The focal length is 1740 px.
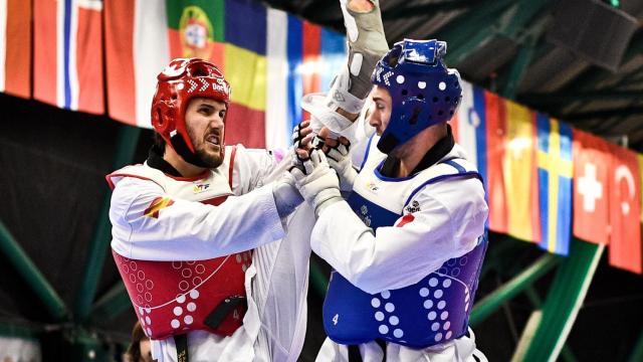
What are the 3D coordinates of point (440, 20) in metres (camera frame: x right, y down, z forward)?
(1.53, -2.06, 22.37)

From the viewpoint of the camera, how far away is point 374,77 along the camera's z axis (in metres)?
6.87

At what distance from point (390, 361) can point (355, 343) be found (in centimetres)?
16

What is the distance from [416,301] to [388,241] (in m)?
0.40

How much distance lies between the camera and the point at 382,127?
6887 mm

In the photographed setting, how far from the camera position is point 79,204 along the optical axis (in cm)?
1652

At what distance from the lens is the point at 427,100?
6.59m

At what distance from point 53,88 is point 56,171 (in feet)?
8.89

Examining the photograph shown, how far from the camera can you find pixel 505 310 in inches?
1053

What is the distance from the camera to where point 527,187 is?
21219 millimetres

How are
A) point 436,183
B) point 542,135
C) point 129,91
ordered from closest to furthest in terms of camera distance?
point 436,183
point 129,91
point 542,135

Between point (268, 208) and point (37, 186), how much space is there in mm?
9598

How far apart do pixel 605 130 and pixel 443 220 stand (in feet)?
78.0

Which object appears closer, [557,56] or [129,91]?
[129,91]

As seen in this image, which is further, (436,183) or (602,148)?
(602,148)

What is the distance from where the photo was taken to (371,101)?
23.1 ft

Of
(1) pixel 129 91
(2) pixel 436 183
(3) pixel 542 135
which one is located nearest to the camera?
(2) pixel 436 183

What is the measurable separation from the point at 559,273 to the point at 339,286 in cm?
1794

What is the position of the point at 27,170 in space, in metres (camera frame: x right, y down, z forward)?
(-2.65, -0.10, 15.69)

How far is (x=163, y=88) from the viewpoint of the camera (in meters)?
7.46

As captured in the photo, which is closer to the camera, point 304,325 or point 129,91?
point 304,325

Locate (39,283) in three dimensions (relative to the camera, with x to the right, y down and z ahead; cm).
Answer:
(-254, 92, 1570)

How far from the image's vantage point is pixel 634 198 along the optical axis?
24.4m
